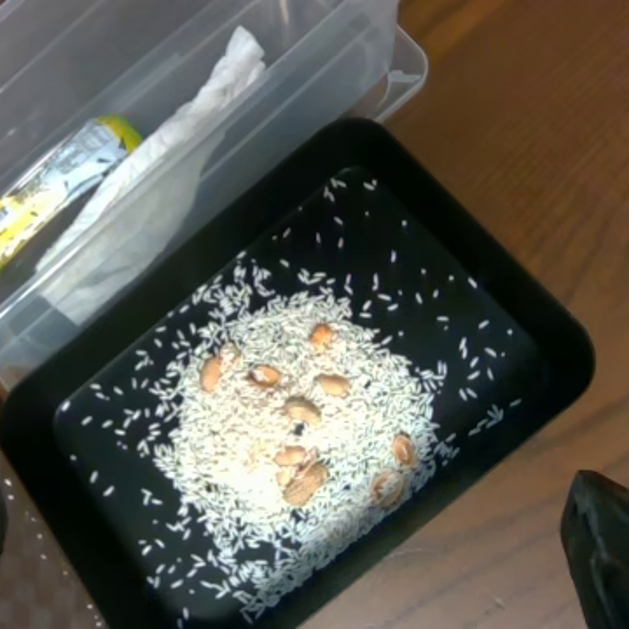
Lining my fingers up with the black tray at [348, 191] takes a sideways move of 41 mm to the right.
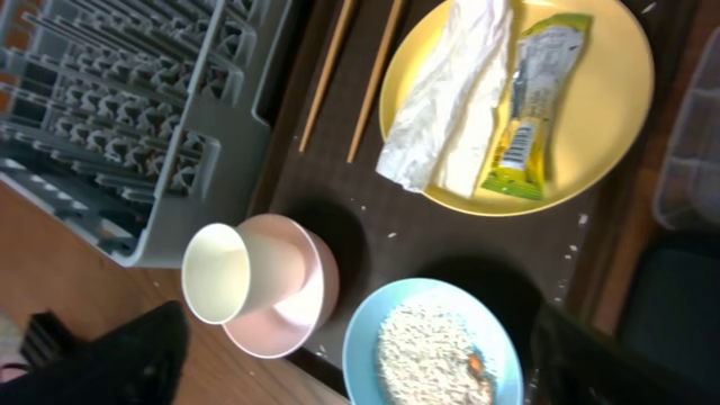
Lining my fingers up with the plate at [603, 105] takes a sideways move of 166 mm to the right.
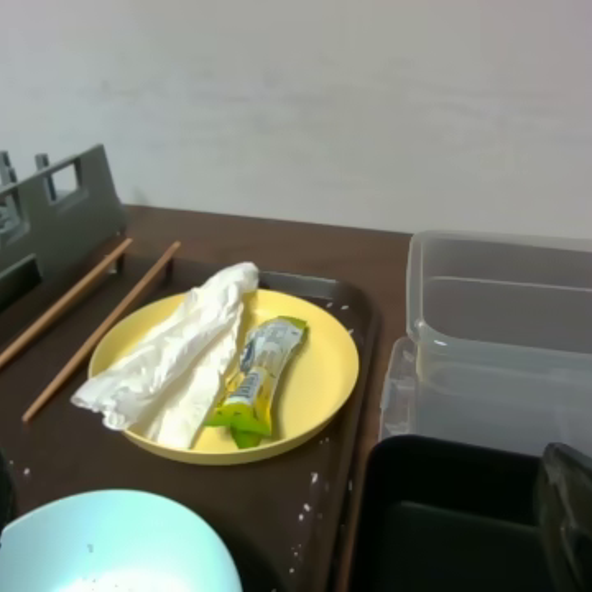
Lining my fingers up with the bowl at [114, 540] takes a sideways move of 69 mm to the left.
